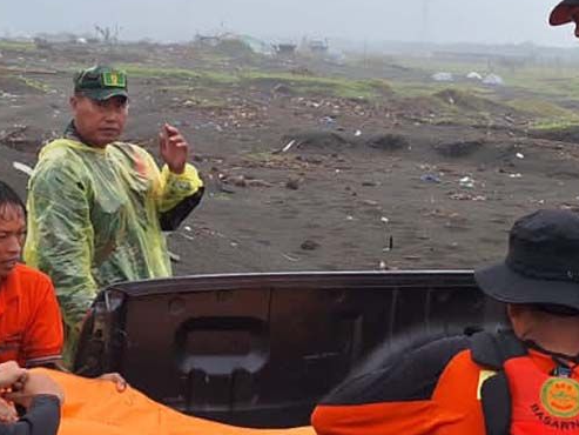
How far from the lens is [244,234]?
50.4 ft

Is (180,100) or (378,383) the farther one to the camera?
(180,100)

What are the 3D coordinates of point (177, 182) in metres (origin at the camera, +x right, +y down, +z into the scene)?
(-0.48, -0.15, 5.69)

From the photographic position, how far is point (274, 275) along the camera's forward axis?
440cm

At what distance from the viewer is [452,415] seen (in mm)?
2413

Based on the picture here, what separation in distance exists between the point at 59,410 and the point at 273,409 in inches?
61.7

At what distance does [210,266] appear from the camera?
13.0 meters

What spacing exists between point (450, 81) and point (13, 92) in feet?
119

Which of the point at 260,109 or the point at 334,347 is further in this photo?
the point at 260,109

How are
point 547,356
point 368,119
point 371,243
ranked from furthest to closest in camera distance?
point 368,119, point 371,243, point 547,356

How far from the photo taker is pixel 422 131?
2781 cm

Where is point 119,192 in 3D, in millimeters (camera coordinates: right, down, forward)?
(-700, -101, 5395)

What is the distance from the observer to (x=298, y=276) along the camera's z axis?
440 centimetres

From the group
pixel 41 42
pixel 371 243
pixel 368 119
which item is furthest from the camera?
pixel 41 42

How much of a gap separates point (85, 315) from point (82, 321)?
0.17m

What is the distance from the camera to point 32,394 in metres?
3.34

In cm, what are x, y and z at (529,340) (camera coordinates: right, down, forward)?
(46, 24, 242)

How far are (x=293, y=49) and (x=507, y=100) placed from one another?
29.6 metres

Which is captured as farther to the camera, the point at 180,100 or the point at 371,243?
the point at 180,100

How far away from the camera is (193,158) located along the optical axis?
74.9 ft

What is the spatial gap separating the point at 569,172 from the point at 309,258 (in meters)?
9.60

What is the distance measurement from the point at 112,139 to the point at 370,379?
306 cm

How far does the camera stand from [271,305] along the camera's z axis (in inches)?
174
